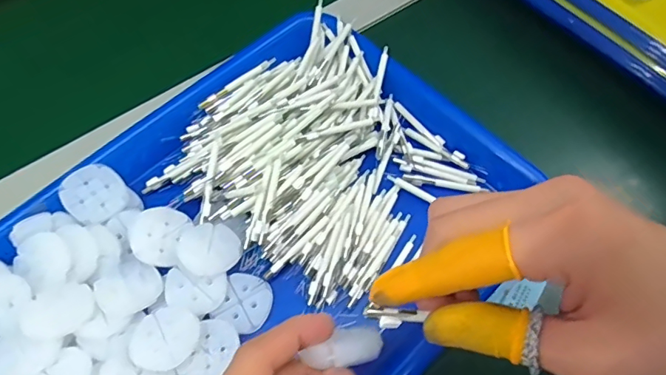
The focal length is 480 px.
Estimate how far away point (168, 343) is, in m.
0.265
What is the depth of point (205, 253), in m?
0.290
